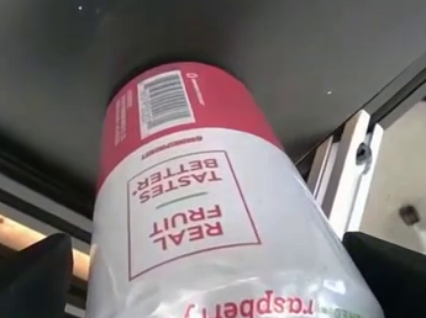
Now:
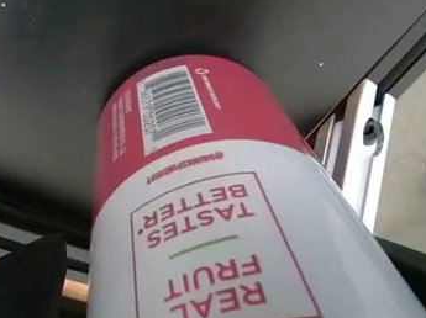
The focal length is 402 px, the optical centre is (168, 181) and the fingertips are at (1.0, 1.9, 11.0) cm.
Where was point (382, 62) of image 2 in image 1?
[378, 96]
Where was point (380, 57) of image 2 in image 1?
[376, 93]
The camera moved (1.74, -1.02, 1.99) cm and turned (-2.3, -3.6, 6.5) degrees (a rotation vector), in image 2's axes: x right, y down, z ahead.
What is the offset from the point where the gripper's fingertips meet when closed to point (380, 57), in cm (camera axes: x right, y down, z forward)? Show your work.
In image 1: (376, 93)
Lens distortion: small, but the point shifts too little to triangulate reliably
Estimated depth ≈ 13.7 cm
Right of the camera = (x - centre x) · depth / focal length = (380 - 168) · 13.7 / 402 = 7.2 cm
Down from the camera = (y - centre y) · depth / focal length = (57 - 181) · 13.7 / 402 = -4.2 cm
Offset = (right, down, depth) - fingertips = (7.2, -4.2, 13.7) - (1.0, 1.9, 11.0) = (6.2, -6.1, 2.7) cm
Between the fingers? no
